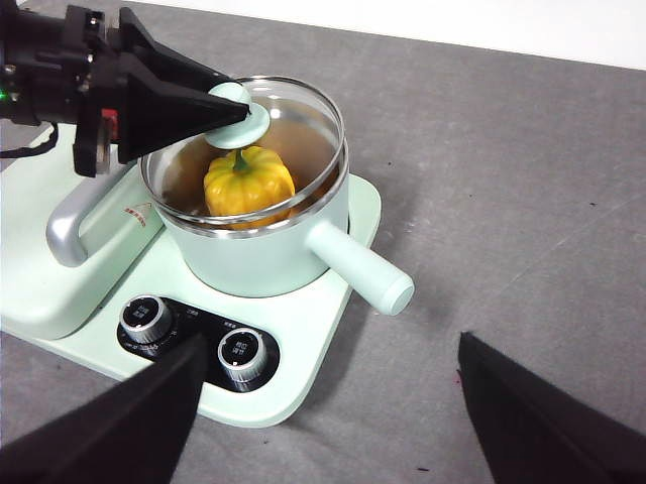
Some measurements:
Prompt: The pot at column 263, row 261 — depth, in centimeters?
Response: 33.5 cm

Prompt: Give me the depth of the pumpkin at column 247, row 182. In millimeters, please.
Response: 384 mm

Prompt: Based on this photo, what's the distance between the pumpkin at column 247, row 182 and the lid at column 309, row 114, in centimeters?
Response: 7.7 cm

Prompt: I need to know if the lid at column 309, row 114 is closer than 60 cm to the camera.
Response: yes

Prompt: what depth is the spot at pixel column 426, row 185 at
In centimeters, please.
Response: 52.6 cm

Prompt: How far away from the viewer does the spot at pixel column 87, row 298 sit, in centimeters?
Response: 36.0 cm

